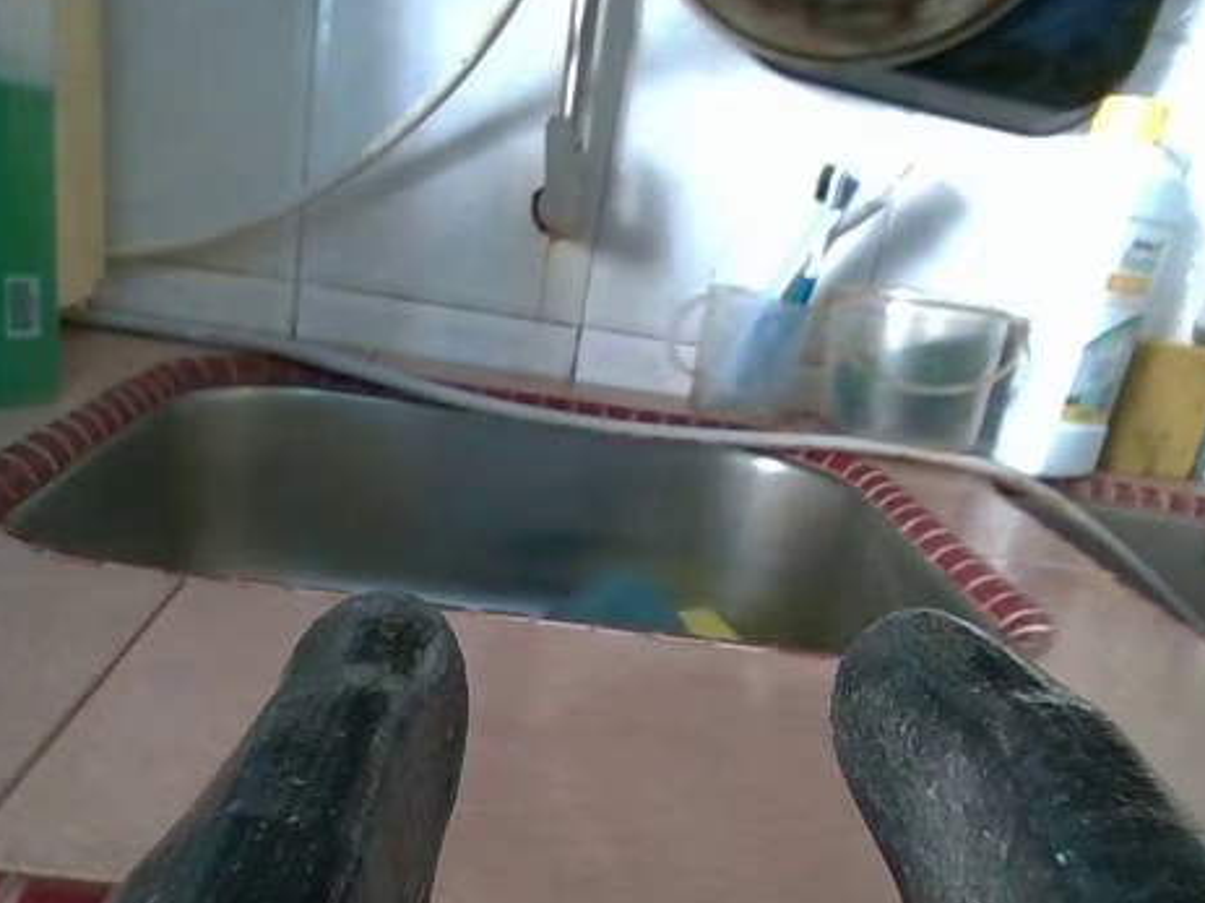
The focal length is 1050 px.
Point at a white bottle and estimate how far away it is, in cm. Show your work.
Location: (1110, 230)
Edges: (1036, 475), (1147, 98)
Span in the image = √((1147 - 1036)² + (475 - 98)²) = 393 px
Real span ≈ 23.0 cm
Depth = focal length × real span / span in the image = 1050 × 23.0 / 393 = 61.5 cm
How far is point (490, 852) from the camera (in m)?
0.223
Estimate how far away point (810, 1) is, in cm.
58.7
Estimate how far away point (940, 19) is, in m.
0.603
